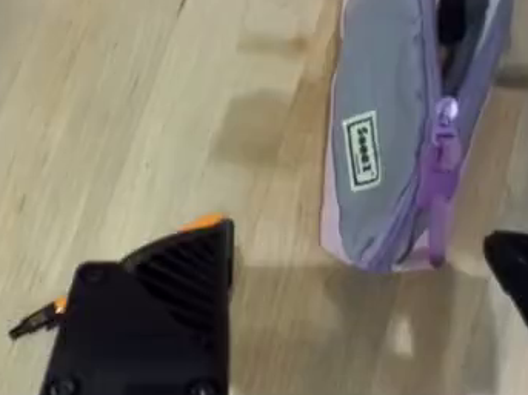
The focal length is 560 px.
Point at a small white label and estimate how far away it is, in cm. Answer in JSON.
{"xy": [359, 126], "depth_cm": 29.0}
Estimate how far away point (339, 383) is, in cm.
32.2
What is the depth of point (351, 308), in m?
0.330
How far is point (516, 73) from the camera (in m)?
0.353
